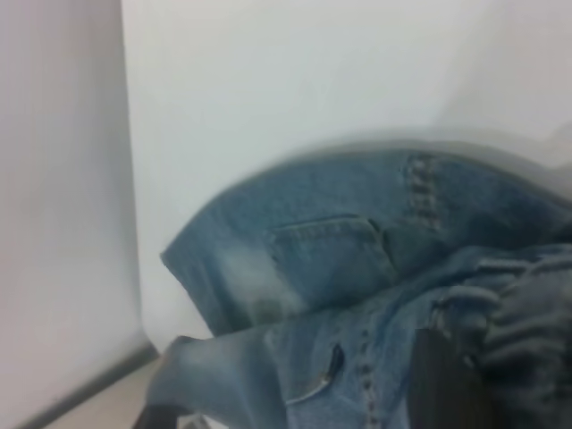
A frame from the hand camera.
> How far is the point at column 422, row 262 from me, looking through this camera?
6.9 inches.
